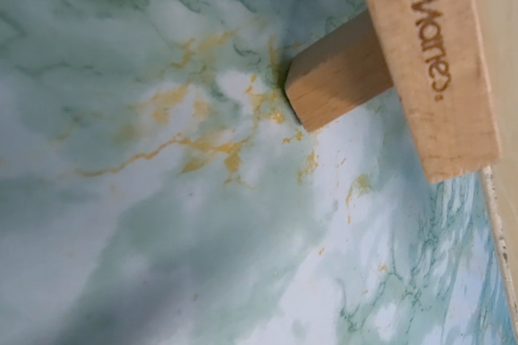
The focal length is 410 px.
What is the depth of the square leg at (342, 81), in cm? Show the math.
Real size ≈ 2.1 cm
Opposite edges: (319, 40), (356, 106)
Size in the image = √((356 - 319)² + (106 - 40)²) = 76 px
Depth = focal length · real size / size in the image = 410 · 2.1 / 76 = 11.3 cm
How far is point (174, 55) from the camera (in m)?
0.092
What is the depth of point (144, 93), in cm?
8.6
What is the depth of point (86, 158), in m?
0.076
